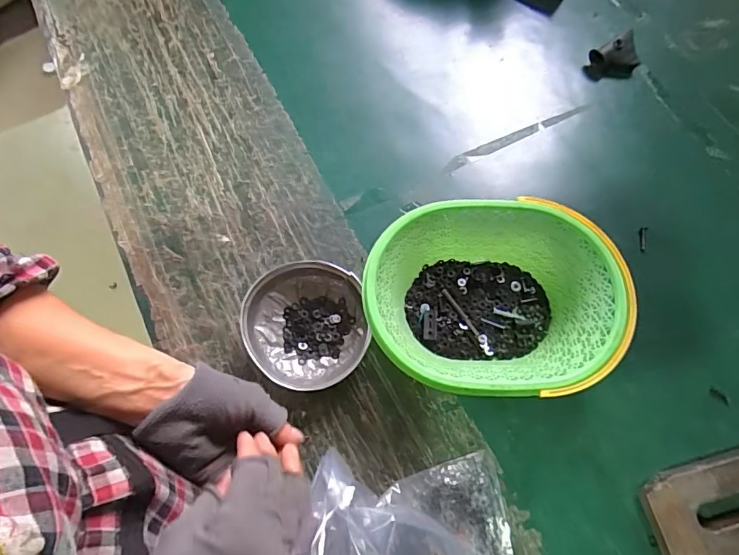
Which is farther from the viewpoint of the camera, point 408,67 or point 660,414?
point 408,67

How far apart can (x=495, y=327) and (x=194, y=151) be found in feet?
1.50

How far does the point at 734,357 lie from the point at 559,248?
249 mm

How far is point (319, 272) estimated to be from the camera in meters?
0.52

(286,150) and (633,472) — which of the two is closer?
(633,472)

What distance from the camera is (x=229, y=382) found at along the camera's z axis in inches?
14.30

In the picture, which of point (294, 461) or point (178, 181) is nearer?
point (294, 461)

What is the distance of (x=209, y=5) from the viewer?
2.321 feet

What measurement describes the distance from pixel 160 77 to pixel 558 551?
2.560ft

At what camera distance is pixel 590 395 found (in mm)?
509

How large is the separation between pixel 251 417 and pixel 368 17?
0.62 m

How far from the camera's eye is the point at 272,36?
0.72m

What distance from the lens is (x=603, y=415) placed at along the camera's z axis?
501 mm

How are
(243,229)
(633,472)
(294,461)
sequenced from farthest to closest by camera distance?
(243,229), (633,472), (294,461)

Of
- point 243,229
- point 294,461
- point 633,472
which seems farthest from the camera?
point 243,229

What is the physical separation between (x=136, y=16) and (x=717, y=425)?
3.156 feet

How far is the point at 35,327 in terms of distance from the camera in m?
0.32

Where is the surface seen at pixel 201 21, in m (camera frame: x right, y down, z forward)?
(-0.258, -0.391, 0.693)

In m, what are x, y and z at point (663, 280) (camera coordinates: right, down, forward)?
(0.368, 0.004, 0.568)

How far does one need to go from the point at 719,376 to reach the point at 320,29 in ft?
2.32

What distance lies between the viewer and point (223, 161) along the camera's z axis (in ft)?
1.99

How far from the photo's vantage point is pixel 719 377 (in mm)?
519

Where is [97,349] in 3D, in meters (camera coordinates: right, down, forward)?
(-0.204, 0.054, 0.340)
